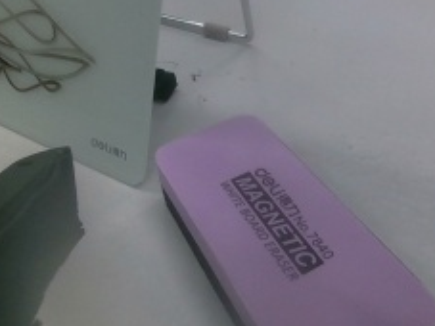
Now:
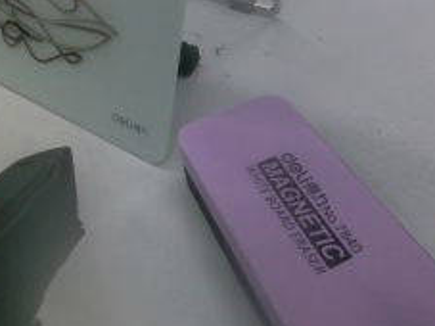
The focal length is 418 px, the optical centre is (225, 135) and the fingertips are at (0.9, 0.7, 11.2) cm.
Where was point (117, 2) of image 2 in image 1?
[94, 31]
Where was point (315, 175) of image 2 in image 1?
[287, 188]
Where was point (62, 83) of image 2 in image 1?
[41, 111]
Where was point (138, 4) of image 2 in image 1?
[114, 32]
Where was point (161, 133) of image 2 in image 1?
[139, 155]
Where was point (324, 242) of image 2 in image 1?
[297, 250]
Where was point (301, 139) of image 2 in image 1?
[274, 154]
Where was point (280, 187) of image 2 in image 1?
[253, 200]
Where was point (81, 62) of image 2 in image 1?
[60, 89]
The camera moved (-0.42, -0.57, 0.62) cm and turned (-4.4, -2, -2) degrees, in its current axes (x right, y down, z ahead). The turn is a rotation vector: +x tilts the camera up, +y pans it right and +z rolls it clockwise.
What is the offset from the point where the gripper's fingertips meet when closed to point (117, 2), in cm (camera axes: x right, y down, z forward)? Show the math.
In image 1: (94, 31)
Lens distortion: small
With the camera's turn undone = (94, 31) rotated by (4.4, 2, 2) degrees = (111, -7)
Shift in y = -7 - 2 = -9 px, too small to triangulate
Estimated depth ≈ 17.1 cm
Right of the camera = (x - centre x) * depth / focal length = (117 - 225) * 17.1 / 418 = -4.4 cm
Down from the camera = (y - centre y) * depth / focal length = (2 - 135) * 17.1 / 418 = -5.4 cm
From the fingertips = (right, down, depth) - fingertips = (-4.4, -5.4, 17.1) - (0.9, 0.7, 11.2) = (-5.3, -6.1, 5.9) cm
Between the fingers? no
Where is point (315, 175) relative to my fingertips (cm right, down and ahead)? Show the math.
In image 1: (287, 188)
Lens distortion: small
With the camera's turn undone = (287, 188) rotated by (4.4, 2, 2) degrees = (300, 158)
Shift in y = 158 - 175 = -17 px
Pixels from centre = 158 - 135 = 23 px
Depth = (focal length * move down - pixels from centre * move ahead) / shift = (418 * (-0.57) - 23 * 0.62) / (-17) = (-238.26 - 14.26) / (-17) = -252.52 / (-17) = 14.9 cm
Right of the camera = (x - centre x) * depth / focal length = (315 - 225) * 14.9 / 418 = 3.2 cm
Down from the camera = (y - centre y) * depth / focal length = (175 - 135) * 14.9 / 418 = 1.4 cm
From the fingertips = (right, down, depth) - fingertips = (3.2, 1.4, 14.9) - (0.9, 0.7, 11.2) = (2.3, 0.7, 3.7) cm
Between the fingers? no
